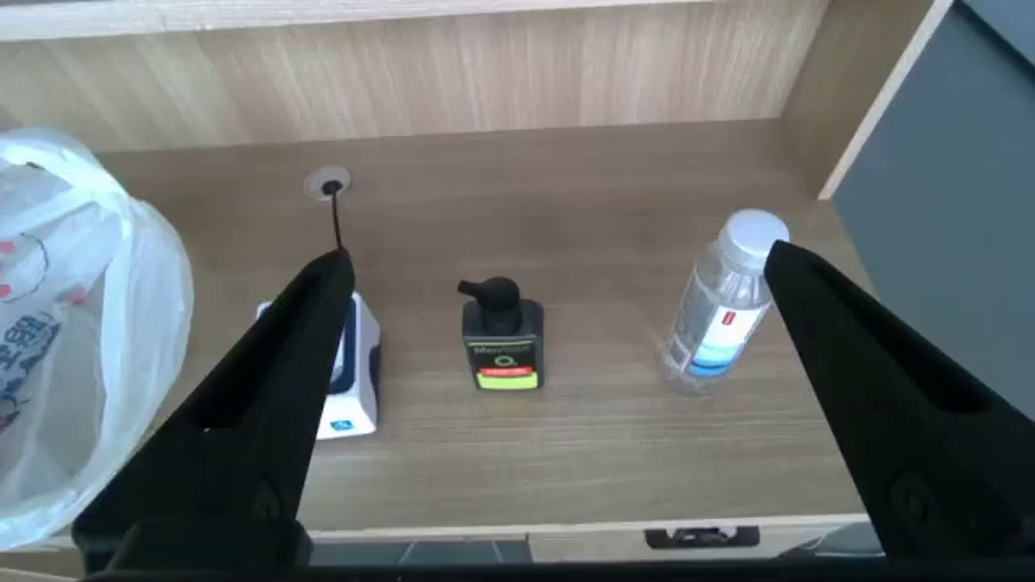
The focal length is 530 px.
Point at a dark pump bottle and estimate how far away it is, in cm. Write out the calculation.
Location: (502, 316)
Endpoints: (462, 334), (542, 332)
Size in the image = √((542 - 462)² + (334 - 332)²) = 80 px
Real size ≈ 6.1 cm
Depth = focal length × real size / size in the image = 530 × 6.1 / 80 = 40.4 cm
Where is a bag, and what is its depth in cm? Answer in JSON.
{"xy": [94, 267], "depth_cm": 53.0}
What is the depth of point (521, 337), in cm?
40.8
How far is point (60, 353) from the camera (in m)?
0.49
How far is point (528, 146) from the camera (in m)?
0.66
